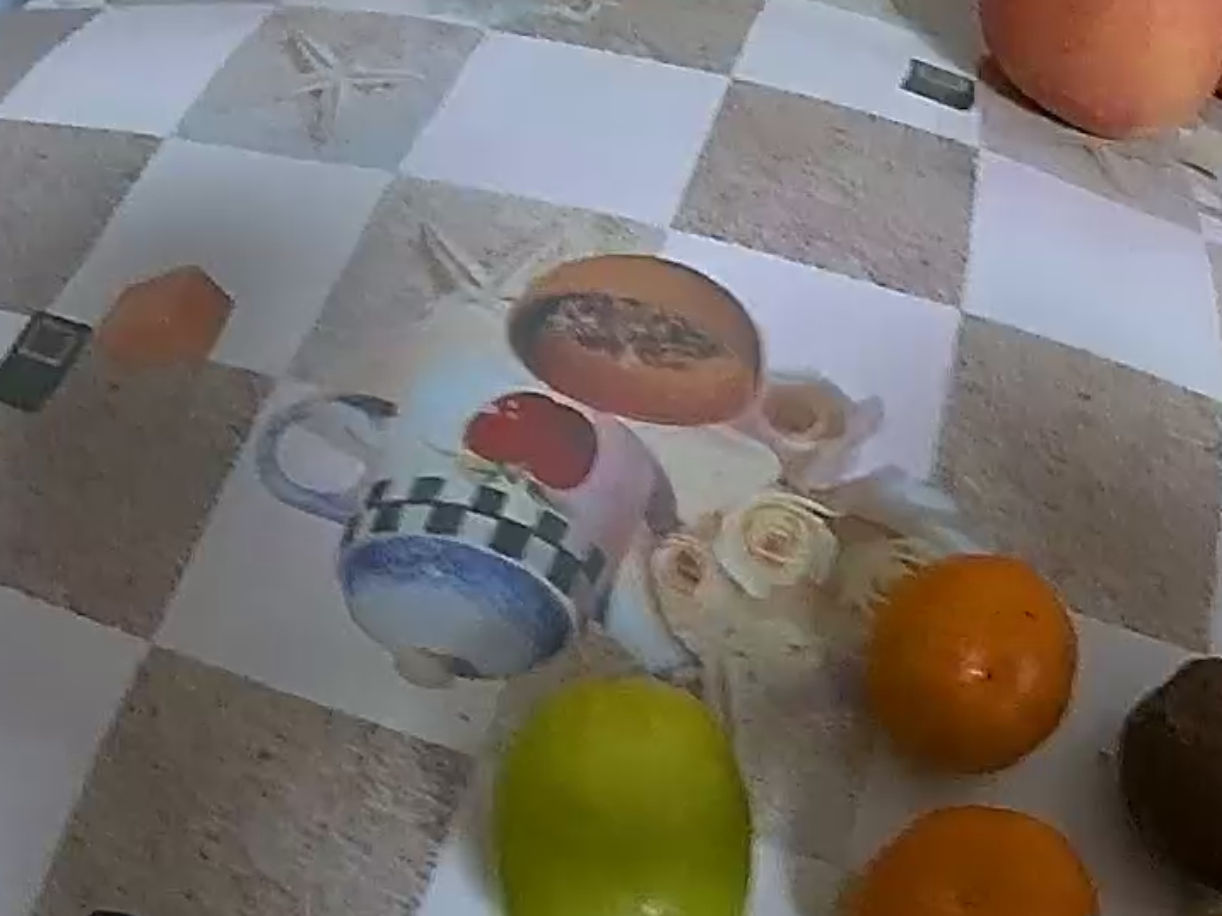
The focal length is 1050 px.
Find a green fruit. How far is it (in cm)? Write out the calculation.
Position in the image: (622, 851)
Endpoints: (486, 845), (752, 853)
Size in pixels = sqrt((752 - 486)^2 + (853 - 845)^2) = 266 px
Actual size ≈ 3.8 cm
Distance = focal length * actual size / size in pixels = 1050 * 3.8 / 266 = 15.0 cm
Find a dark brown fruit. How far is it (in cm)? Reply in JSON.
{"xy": [1212, 780], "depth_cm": 15.3}
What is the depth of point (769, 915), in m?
0.169
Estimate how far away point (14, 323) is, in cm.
21.3
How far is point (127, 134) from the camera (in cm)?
23.8
